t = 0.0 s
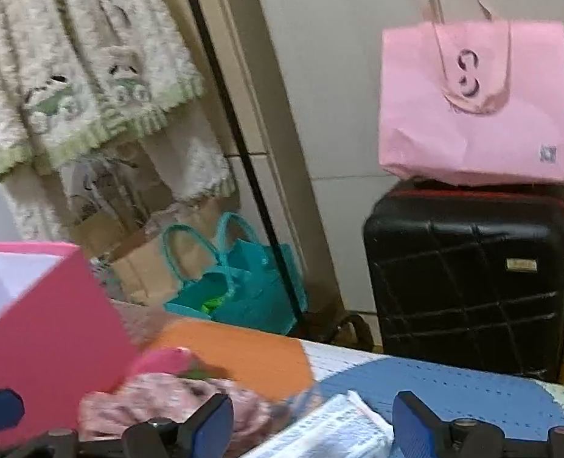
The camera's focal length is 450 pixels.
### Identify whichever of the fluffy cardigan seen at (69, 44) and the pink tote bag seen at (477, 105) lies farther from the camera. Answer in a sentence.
Of the fluffy cardigan seen at (69, 44) and the pink tote bag seen at (477, 105), the camera is farther from the fluffy cardigan.

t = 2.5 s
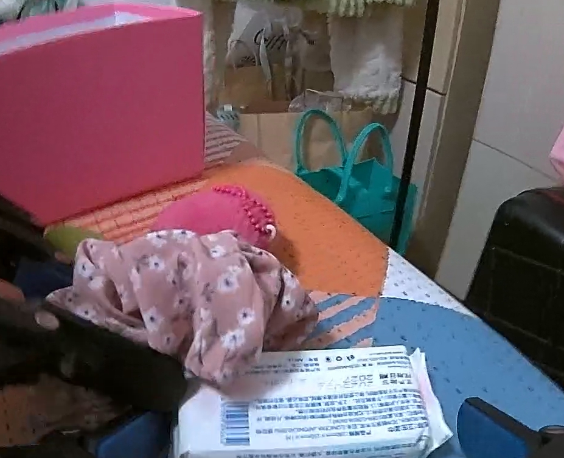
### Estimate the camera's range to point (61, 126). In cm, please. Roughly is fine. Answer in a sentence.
The distance between the lens and point (61, 126) is 23 cm.

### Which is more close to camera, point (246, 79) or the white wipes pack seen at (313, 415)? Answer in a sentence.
In this photo, of point (246, 79) and the white wipes pack seen at (313, 415), the one closer to the camera is the white wipes pack seen at (313, 415).

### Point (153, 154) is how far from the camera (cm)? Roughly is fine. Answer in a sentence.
Point (153, 154) sits 28 cm from the camera.

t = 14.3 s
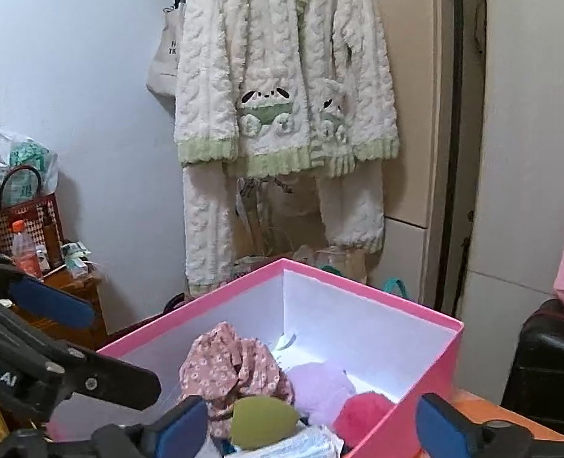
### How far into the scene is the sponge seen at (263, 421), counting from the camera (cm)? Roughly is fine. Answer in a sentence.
The camera is separated from the sponge seen at (263, 421) by 31 cm.

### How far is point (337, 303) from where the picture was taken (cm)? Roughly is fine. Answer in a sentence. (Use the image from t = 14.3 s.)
The estimated depth of point (337, 303) from the camera is 43 cm.

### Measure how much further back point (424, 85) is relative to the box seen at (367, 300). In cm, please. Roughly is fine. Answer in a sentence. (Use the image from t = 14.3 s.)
Seen from the camera, point (424, 85) lies further off than the box seen at (367, 300) by about 70 cm.

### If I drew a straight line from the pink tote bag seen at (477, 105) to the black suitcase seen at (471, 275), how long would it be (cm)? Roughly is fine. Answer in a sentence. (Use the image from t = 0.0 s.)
Going straight from the pink tote bag seen at (477, 105) to the black suitcase seen at (471, 275) covers 27 cm.

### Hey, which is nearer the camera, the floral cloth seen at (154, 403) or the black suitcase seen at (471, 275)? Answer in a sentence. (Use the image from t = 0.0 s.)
Looking at the floral cloth seen at (154, 403) and the black suitcase seen at (471, 275), the camera sits closer to the floral cloth.

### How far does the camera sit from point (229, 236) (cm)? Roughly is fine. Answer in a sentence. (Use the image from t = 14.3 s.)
The distance from the camera to point (229, 236) comes out to 106 cm.

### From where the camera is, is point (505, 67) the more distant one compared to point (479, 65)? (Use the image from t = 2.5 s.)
No.

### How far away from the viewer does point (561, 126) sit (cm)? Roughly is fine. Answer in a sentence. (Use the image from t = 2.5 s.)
Point (561, 126) lies at roughly 68 cm from the camera.

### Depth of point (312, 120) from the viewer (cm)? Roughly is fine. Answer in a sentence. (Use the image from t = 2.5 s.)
Point (312, 120) sits 105 cm from the camera.

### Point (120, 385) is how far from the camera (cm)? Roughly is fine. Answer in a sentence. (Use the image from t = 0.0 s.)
Point (120, 385) lies at roughly 32 cm from the camera.

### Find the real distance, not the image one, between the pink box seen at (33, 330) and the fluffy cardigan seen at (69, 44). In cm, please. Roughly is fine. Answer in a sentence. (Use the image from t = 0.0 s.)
Measured in 3D, the distance from the pink box seen at (33, 330) to the fluffy cardigan seen at (69, 44) is 82 cm.

